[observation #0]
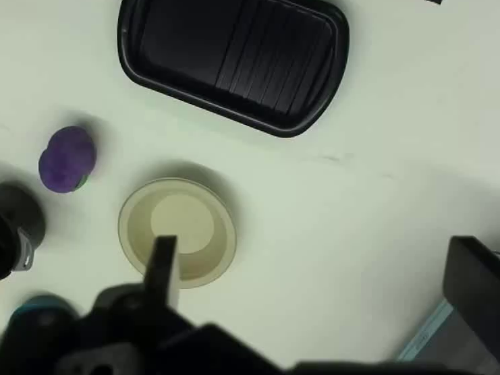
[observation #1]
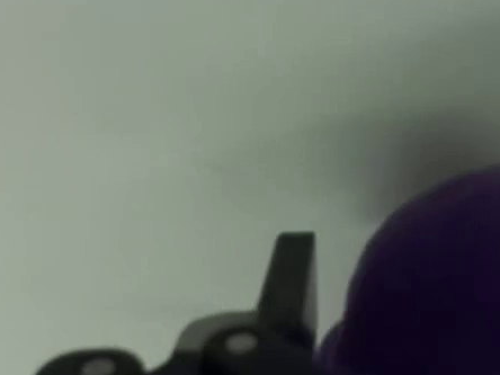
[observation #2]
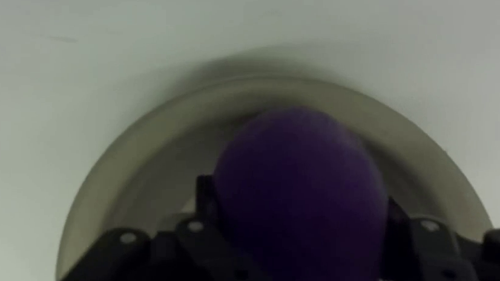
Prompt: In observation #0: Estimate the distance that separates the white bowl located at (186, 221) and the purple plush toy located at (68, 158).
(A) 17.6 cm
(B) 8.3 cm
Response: A

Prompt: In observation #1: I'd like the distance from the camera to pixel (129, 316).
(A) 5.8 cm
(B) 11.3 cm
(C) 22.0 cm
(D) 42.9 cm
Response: C

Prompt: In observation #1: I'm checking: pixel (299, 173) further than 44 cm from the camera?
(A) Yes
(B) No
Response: B

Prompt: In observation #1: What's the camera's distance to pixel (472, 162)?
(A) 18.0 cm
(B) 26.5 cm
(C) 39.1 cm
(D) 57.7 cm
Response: A

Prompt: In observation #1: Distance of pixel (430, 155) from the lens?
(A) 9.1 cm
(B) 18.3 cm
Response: B

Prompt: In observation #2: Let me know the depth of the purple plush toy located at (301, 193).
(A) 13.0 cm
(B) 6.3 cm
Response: A

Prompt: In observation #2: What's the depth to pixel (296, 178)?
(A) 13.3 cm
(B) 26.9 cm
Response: A

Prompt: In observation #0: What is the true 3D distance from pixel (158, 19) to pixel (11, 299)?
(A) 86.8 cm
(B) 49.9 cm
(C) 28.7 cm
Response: B

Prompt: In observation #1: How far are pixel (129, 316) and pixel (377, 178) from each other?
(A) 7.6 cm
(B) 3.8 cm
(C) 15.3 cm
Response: A

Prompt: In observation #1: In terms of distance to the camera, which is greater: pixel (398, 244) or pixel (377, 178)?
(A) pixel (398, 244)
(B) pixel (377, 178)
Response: B

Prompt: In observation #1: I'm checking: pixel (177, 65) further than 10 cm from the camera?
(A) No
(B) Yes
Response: B

